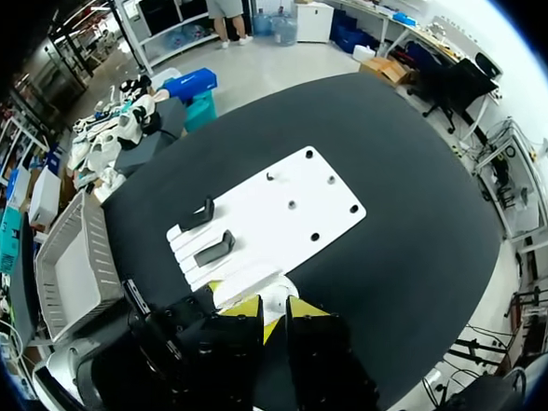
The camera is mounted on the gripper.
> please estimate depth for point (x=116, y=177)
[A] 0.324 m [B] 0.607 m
B
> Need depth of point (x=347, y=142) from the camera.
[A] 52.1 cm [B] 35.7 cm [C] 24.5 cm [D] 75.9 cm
B
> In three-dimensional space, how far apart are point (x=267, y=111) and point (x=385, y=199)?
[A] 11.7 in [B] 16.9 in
A
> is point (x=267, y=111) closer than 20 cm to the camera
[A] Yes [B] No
B
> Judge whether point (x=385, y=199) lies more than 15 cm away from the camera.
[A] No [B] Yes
B
